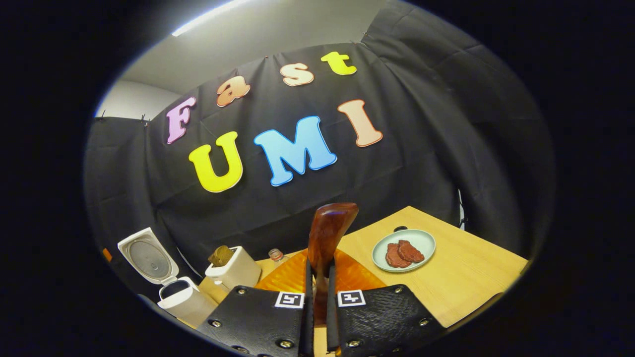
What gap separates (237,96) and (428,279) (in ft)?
4.29

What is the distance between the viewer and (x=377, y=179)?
2.824 feet

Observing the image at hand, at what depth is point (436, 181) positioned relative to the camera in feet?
2.56

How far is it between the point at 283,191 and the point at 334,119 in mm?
539

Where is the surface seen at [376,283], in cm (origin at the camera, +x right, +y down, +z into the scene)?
(3.5, 7.1, 7.3)

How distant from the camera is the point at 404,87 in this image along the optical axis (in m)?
0.70

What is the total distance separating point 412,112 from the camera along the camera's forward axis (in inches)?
29.64

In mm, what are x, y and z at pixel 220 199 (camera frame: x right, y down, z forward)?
(-569, 119, 797)

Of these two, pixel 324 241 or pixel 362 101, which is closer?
pixel 324 241

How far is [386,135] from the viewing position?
84.0 centimetres

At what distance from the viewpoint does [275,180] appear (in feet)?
2.75

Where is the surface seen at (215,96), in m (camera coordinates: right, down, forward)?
(-0.695, -0.645, 0.760)

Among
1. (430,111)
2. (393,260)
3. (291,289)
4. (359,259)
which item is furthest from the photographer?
(430,111)

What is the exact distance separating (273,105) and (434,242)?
40.91 inches

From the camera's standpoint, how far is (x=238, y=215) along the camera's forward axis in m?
0.82

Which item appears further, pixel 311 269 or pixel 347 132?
pixel 347 132

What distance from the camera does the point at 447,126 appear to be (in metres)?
0.57

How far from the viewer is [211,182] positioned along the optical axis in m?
0.78

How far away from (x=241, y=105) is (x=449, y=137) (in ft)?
3.90

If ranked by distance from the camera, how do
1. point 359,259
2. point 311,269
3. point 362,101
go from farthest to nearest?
point 362,101 → point 359,259 → point 311,269

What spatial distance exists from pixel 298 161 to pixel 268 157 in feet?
0.54

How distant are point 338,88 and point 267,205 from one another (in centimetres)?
90.1
